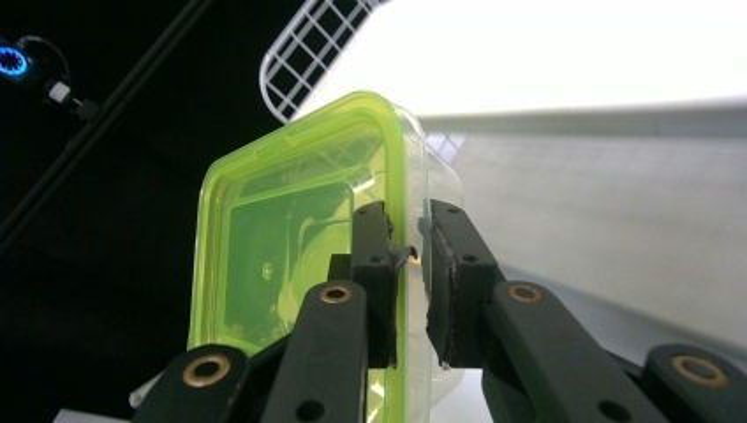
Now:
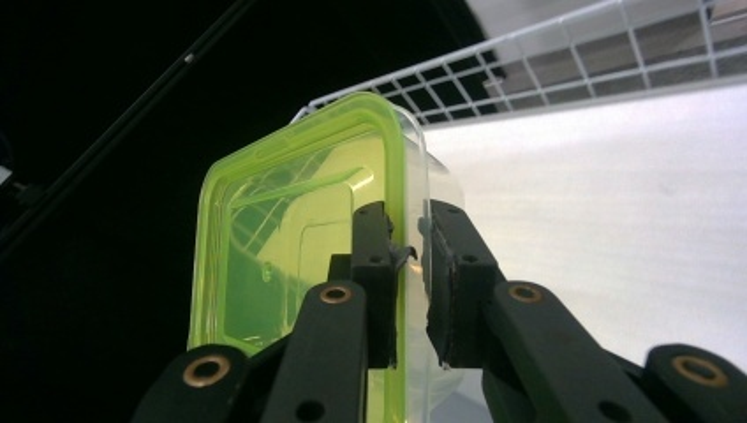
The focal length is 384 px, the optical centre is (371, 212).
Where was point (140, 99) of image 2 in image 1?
[180, 15]
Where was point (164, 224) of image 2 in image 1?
[210, 145]
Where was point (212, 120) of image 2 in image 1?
[251, 39]
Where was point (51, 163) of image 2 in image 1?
[104, 80]
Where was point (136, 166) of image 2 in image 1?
[181, 85]
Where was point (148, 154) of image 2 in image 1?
[192, 73]
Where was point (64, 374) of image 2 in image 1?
[131, 279]
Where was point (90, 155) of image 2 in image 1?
[138, 73]
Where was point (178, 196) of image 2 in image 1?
[222, 117]
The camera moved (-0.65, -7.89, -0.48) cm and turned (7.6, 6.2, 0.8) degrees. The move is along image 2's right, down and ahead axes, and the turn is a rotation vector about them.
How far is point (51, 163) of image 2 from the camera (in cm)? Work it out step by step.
Same point in image 1: (104, 80)
Lens distortion: small
With the camera's turn undone = (104, 80) rotated by (-7.6, -6.2, -0.8) degrees = (47, 130)
Shift in y = 130 - 163 = -33 px
Pixels from centre = 130 - 212 = -82 px
Depth = (focal length × move down - pixels from centre × move ahead) / shift = (384 × (-7.89) - (-82) × (-0.48)) / (-33) = (-3029.76 - 39.36) / (-33) = -3069.12 / (-33) = 93.0 cm
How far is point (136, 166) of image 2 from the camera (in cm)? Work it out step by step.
Same point in image 1: (181, 85)
Lens distortion: small
With the camera's turn undone = (181, 85) rotated by (-7.6, -6.2, -0.8) degrees = (133, 136)
Shift in y = 136 - 166 = -30 px
Pixels from centre = 136 - 212 = -76 px
Depth = (focal length × move down - pixels from centre × move ahead) / shift = (384 × (-7.89) - (-76) × (-0.48)) / (-30) = (-3029.76 - 36.48) / (-30) = -3066.24 / (-30) = 102.2 cm
